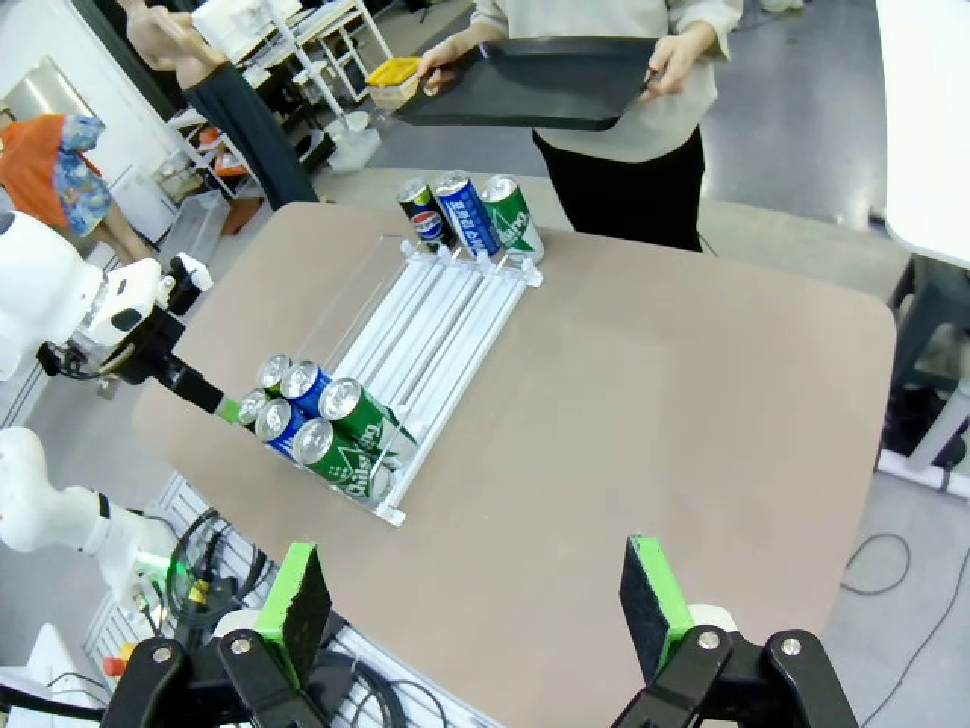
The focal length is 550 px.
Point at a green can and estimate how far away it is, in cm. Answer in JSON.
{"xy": [503, 197], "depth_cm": 66.4}
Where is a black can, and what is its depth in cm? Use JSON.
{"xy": [416, 197], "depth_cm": 76.3}
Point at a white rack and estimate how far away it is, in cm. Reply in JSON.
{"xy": [416, 355], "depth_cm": 74.6}
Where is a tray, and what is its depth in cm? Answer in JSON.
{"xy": [578, 84], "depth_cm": 65.6}
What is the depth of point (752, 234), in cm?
174.3
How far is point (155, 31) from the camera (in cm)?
166.0
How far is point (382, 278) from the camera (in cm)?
87.1
